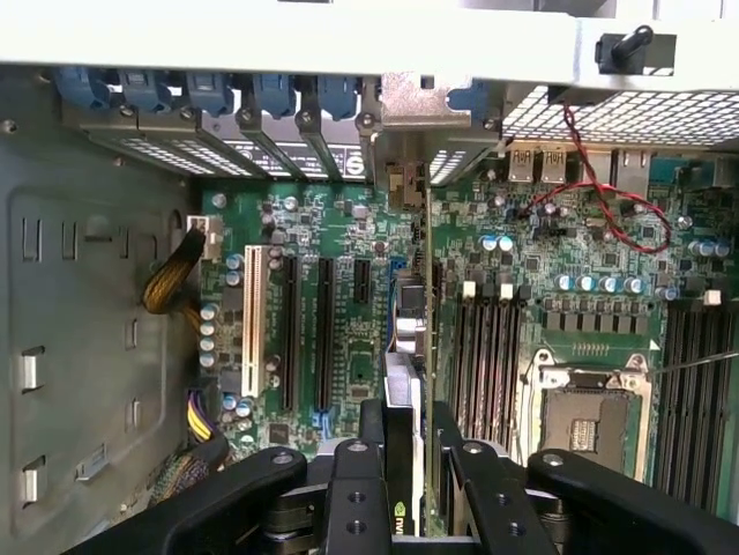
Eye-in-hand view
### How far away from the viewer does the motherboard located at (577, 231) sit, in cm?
26.3 cm

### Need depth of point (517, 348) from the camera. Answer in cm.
26.3 cm

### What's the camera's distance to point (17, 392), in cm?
14.4 cm

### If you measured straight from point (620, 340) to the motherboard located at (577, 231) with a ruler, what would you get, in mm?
69 mm

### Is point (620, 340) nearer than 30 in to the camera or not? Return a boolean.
True

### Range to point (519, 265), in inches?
10.4 in

